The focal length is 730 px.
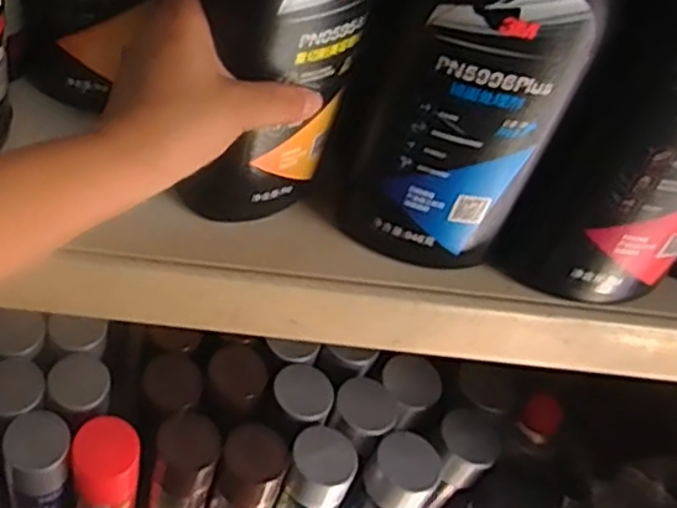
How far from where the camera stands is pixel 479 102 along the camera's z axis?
0.365m

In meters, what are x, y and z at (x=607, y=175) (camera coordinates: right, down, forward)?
(0.128, -0.041, 0.396)

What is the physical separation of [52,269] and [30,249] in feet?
0.336

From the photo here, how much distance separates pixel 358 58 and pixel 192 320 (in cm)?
17.7

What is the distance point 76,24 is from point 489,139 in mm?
249

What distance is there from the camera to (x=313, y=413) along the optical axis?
0.762 meters

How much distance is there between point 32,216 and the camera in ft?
0.942

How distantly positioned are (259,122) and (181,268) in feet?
0.398

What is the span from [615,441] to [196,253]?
0.548 metres

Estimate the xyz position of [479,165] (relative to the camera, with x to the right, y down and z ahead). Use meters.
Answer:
(0.069, -0.046, 0.395)

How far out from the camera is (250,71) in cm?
35.0

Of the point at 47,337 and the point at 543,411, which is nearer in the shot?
the point at 47,337

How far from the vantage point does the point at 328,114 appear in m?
0.408

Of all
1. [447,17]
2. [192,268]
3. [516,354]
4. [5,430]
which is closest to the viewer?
[447,17]

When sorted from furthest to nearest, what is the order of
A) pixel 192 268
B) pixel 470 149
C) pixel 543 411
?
1. pixel 543 411
2. pixel 192 268
3. pixel 470 149

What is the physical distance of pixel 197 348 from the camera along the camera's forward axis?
769 millimetres

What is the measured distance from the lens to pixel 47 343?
0.728 meters

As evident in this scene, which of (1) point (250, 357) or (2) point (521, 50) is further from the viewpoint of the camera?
(1) point (250, 357)

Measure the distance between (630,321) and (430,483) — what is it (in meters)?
0.345

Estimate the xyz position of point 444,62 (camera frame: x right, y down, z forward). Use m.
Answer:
(0.048, -0.091, 0.356)

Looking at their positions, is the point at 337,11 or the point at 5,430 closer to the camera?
the point at 337,11

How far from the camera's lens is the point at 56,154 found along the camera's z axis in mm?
294

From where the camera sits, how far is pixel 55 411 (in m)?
0.694
